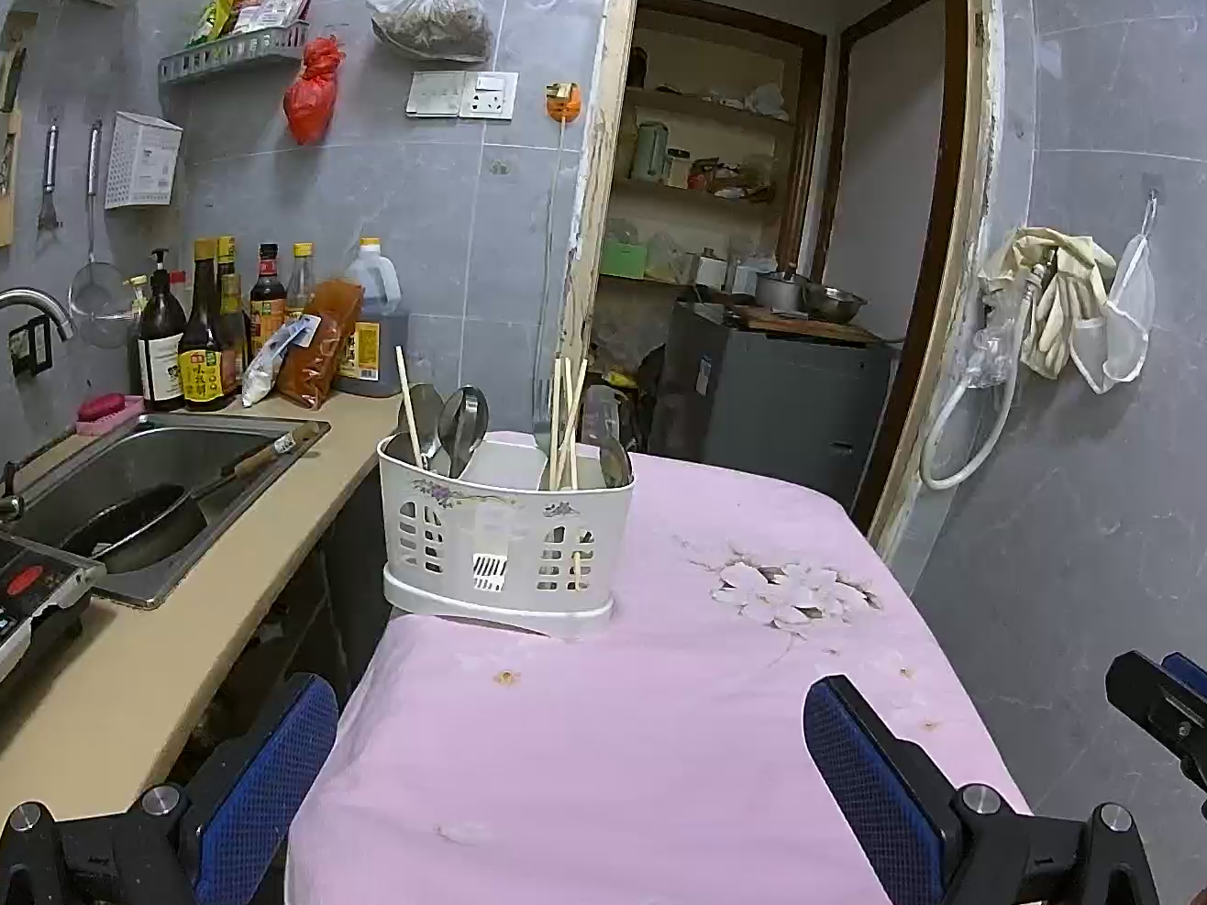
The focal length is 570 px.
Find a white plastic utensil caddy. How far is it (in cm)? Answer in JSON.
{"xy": [490, 553], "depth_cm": 40.0}
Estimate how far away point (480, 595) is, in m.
0.420
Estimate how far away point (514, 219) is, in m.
0.809
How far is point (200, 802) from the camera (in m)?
0.062
